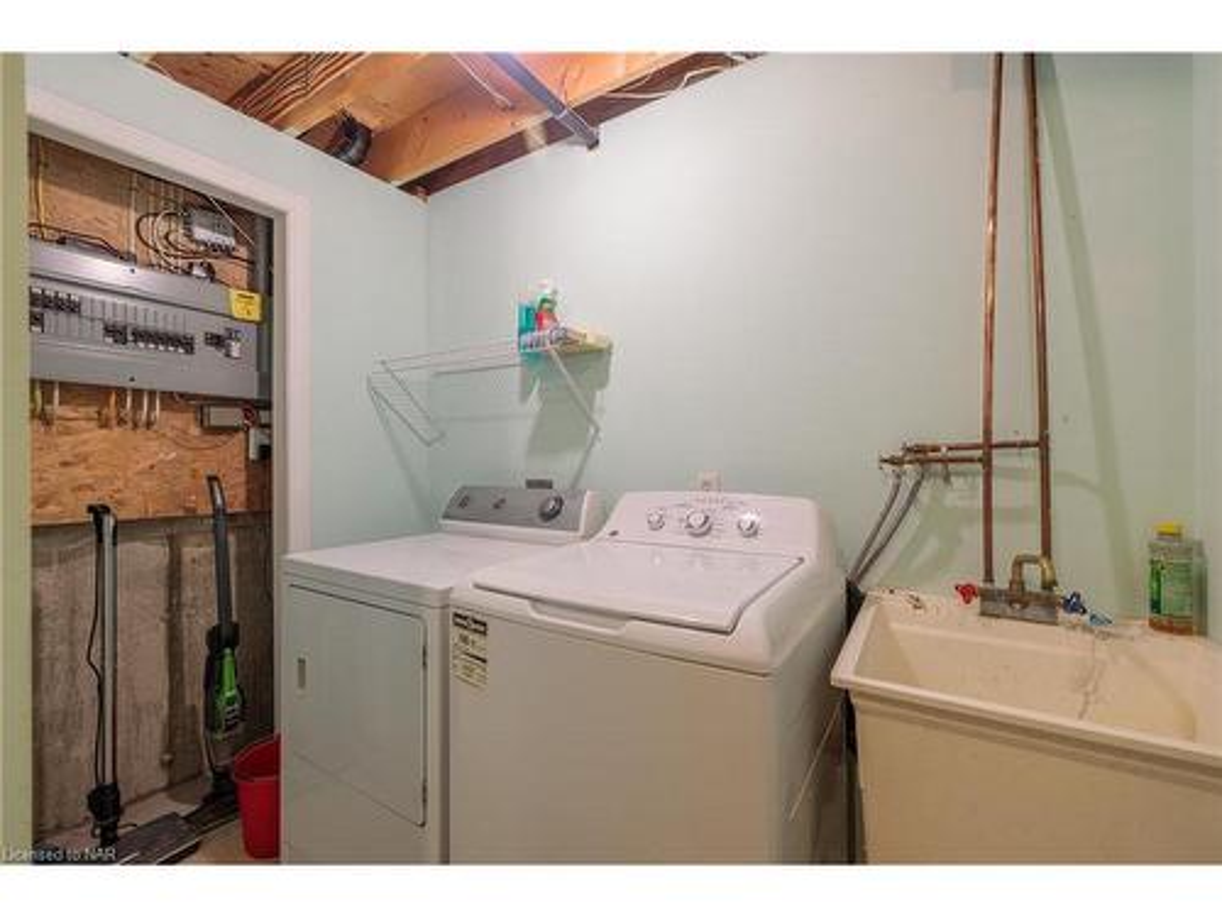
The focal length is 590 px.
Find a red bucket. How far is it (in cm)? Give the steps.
Pixel: (260, 798)
Endpoints: (257, 742), (262, 859)
Size in the image = √((262 - 257)² + (859 - 742)²) = 117 px
True size ≈ 30.6 cm
Depth = focal length · true size / size in the image = 590 · 30.6 / 117 = 154.3 cm
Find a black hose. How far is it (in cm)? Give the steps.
Pixel: (893, 524)
Endpoints: (859, 583), (925, 468)
Size in the image = √((925 - 859)² + (583 - 468)²) = 133 px
True size ≈ 30.2 cm
Depth = focal length · true size / size in the image = 590 · 30.2 / 133 = 134.0 cm
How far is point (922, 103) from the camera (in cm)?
133.2
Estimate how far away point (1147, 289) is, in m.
1.139
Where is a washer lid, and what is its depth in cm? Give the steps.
Pixel: (643, 580)
Endpoints: (475, 575), (793, 568)
Size in the image = √((793 - 475)² + (575 - 568)²) = 318 px
True size ≈ 57.8 cm
Depth = focal length · true size / size in the image = 590 · 57.8 / 318 = 107.2 cm
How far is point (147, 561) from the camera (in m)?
1.768
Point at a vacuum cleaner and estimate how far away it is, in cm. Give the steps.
Pixel: (216, 715)
Endpoints: (147, 861), (211, 475)
Size in the image = √((211 - 147)² + (861 - 475)²) = 391 px
True size ≈ 105.2 cm
Depth = focal length · true size / size in the image = 590 · 105.2 / 391 = 158.7 cm
